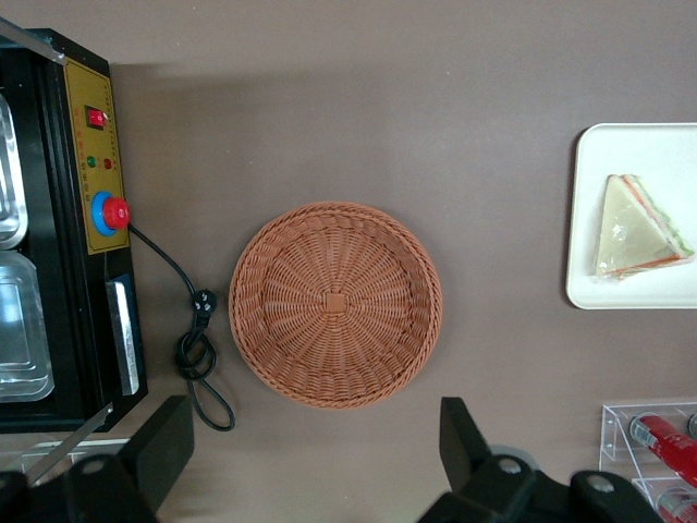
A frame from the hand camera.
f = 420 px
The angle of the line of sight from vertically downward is 8 degrees.
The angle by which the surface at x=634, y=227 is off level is 88 degrees.
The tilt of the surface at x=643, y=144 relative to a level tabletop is 1 degree.
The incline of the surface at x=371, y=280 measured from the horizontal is 0 degrees.
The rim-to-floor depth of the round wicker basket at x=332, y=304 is 4.4 cm.
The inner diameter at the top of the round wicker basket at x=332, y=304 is 27.5 cm.
